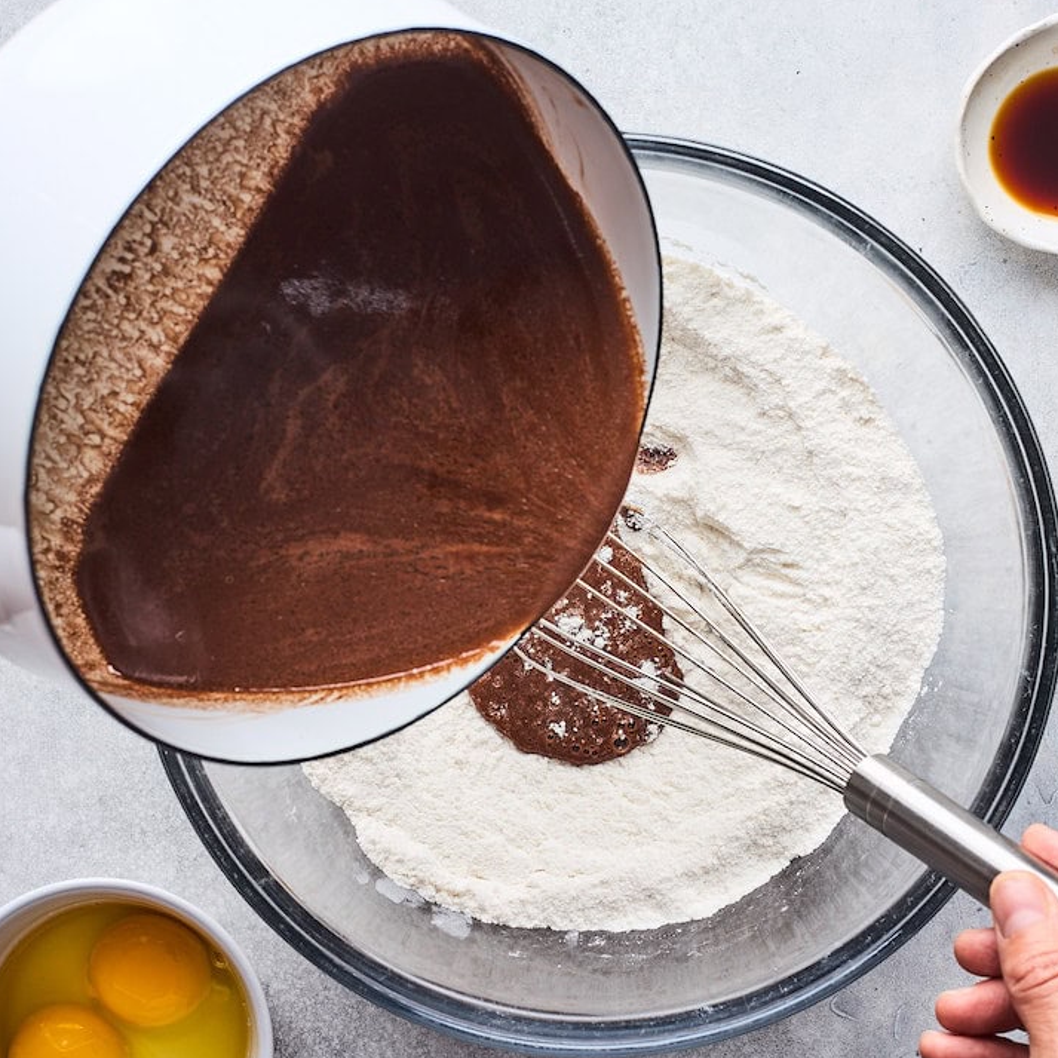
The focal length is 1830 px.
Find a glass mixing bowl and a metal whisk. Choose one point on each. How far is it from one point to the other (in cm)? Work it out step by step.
Glass mixing bowl: at (852, 864), depth: about 55.7 cm
Metal whisk: at (791, 732), depth: about 51.6 cm
Difference across the image: about 5.0 cm
Depth difference = 55.7 - 51.6 = 4.1 cm
Distance = sqrt(difference across the image^2 + depth difference^2) = sqrt(5.0^2 + 4.1^2) = 6.5 cm
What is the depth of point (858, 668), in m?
0.543
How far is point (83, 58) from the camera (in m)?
0.371
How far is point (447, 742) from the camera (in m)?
0.547
